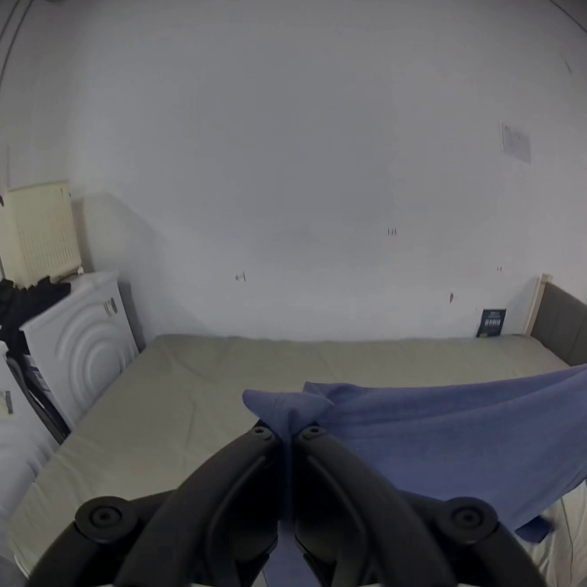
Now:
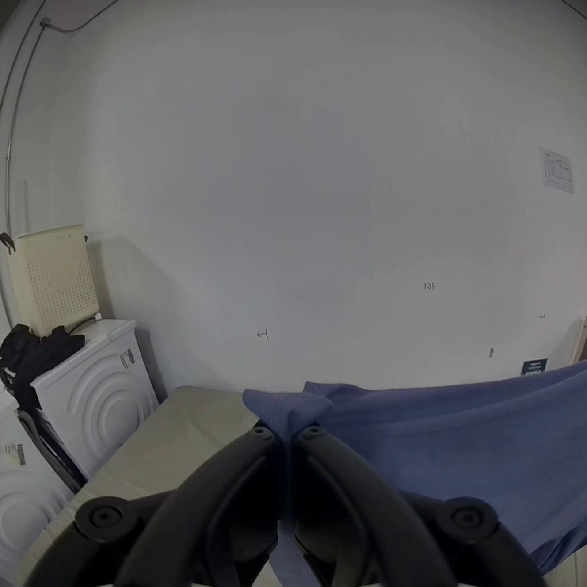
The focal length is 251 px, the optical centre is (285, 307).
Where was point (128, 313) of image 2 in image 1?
[109, 265]
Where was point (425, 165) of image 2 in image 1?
[389, 129]
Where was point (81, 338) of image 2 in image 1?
[68, 285]
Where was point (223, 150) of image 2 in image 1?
[210, 111]
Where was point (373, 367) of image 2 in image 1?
[342, 306]
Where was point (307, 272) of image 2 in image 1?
[282, 218]
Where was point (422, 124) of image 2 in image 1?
[389, 95]
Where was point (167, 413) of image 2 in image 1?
[148, 360]
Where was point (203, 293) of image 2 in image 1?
[184, 240]
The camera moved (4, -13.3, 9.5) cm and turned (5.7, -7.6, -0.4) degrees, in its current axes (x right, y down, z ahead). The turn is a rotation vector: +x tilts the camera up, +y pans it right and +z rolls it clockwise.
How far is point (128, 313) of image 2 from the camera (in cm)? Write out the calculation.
Same point in image 1: (109, 265)
Lens distortion: too large to triangulate
Depth ≈ 112.7 cm
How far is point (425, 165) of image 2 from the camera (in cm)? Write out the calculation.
Same point in image 1: (389, 129)
Lens distortion: too large to triangulate
Depth ≈ 68.3 cm
